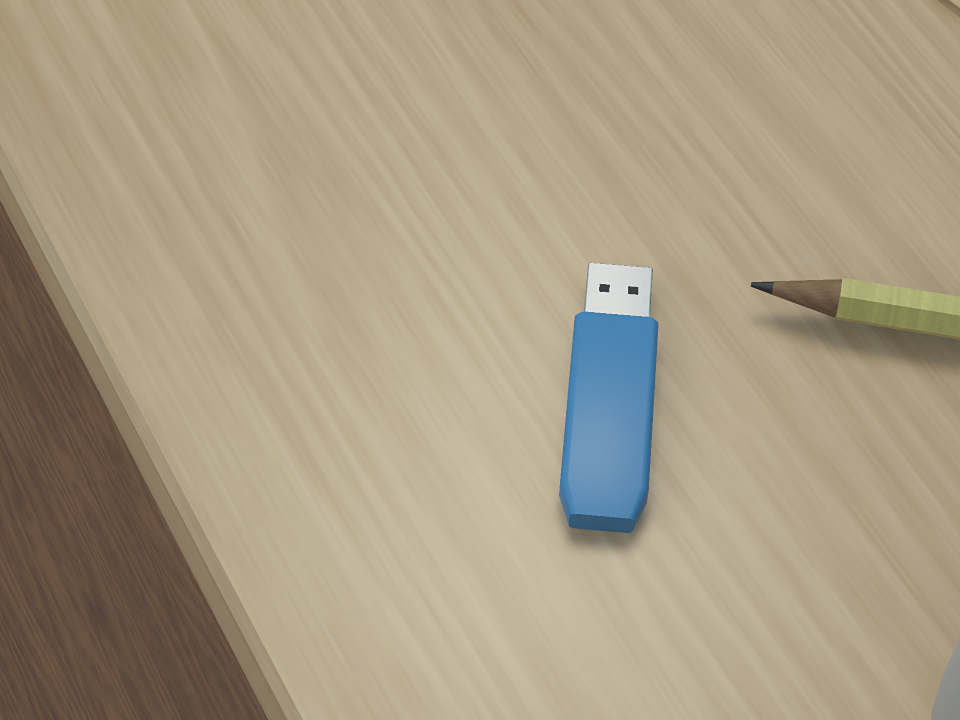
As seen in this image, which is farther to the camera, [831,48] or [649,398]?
[831,48]

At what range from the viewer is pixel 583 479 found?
34.9cm

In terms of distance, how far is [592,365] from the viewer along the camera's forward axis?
14.25 inches

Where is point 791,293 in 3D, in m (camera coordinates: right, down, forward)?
(0.057, -0.012, 0.370)

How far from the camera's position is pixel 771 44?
0.414 meters

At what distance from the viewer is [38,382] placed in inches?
44.72

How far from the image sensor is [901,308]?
1.201 feet

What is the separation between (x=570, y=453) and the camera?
352 millimetres

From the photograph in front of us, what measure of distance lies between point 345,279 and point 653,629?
9.0cm

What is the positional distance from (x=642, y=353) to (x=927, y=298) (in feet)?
0.173

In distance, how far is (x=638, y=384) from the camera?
0.360 m

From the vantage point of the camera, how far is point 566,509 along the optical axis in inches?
13.72

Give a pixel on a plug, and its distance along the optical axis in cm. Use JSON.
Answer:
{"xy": [610, 401], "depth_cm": 35.8}

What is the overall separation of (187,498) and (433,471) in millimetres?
43

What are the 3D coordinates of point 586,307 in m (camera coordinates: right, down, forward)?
(0.019, -0.010, 0.370)

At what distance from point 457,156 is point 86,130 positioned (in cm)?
7.3

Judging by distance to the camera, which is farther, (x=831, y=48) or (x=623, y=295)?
(x=831, y=48)
